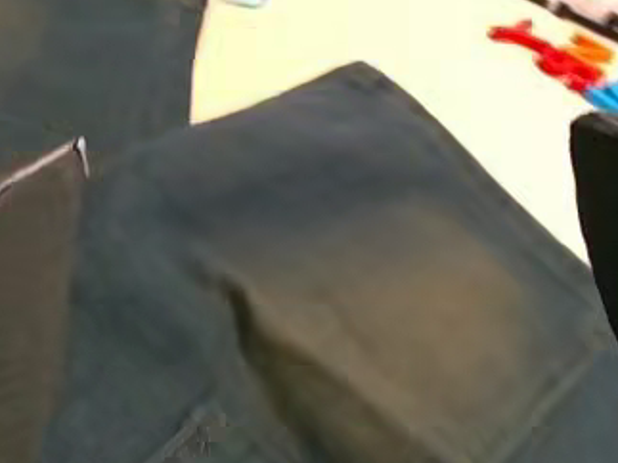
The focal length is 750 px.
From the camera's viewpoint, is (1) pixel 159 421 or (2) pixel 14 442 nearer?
(2) pixel 14 442

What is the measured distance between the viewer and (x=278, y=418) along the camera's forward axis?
263 mm

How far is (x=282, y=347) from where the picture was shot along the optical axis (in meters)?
0.281

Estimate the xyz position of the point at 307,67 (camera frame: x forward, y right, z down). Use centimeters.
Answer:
(42.7, -0.1, -9.5)

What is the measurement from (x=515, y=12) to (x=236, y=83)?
0.261 meters

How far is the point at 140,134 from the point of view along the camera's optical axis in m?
0.331

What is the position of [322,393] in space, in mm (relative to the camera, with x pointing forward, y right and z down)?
(275, 4, 56)

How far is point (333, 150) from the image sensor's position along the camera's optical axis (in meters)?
0.371

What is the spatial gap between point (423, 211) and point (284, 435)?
0.468 feet

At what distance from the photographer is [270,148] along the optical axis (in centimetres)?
35.5

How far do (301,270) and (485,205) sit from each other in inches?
4.67

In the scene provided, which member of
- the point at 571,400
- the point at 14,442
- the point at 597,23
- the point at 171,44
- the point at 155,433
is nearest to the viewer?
the point at 14,442

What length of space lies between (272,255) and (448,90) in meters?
0.199

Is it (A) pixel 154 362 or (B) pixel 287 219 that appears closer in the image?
(A) pixel 154 362

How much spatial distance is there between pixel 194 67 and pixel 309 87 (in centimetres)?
6.3

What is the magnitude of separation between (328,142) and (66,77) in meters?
0.131

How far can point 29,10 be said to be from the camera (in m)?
0.384

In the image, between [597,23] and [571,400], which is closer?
[571,400]

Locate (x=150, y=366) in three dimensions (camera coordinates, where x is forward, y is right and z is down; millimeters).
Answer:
(257, -53, 44)

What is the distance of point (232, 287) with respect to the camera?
28.7cm

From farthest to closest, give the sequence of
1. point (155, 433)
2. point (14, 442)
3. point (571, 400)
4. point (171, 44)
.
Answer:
point (171, 44) → point (571, 400) → point (155, 433) → point (14, 442)

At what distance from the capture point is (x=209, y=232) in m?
0.299

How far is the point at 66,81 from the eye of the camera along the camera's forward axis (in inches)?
13.63
